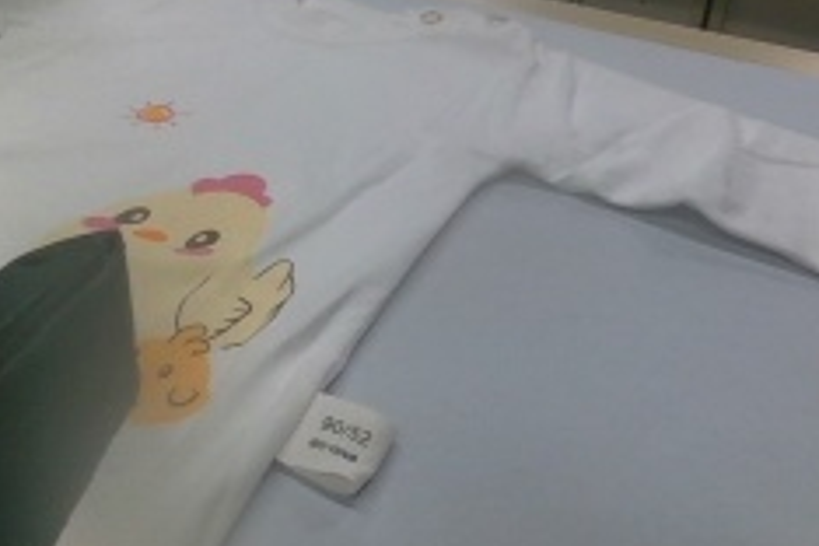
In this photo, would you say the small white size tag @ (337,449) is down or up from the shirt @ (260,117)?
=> Down.
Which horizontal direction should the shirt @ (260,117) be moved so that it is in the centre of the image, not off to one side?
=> Right.
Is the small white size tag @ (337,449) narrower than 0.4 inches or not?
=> No.
